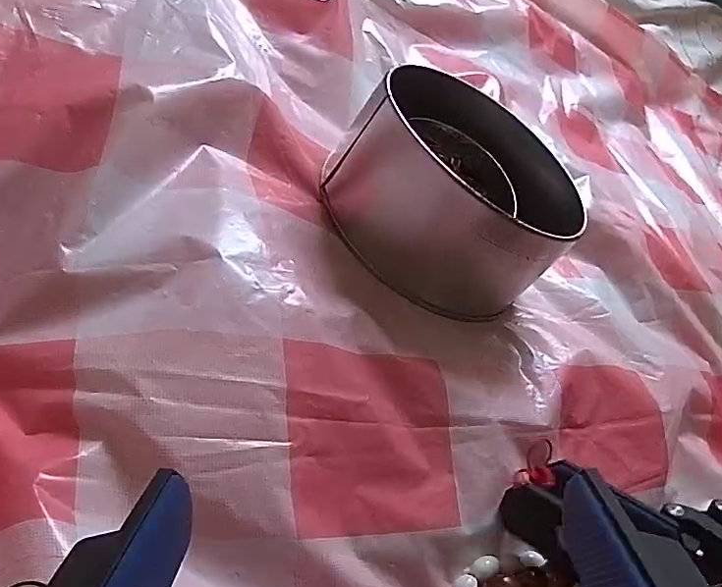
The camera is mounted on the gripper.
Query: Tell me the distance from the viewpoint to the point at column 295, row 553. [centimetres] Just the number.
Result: 14.5
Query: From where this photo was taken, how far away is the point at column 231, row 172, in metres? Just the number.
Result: 0.198
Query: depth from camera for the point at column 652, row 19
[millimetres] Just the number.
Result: 652
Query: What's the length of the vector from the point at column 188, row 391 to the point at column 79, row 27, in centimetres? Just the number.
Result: 13.5
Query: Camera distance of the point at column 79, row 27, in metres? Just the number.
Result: 0.181
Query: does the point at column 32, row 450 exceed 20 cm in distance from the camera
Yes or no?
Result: no
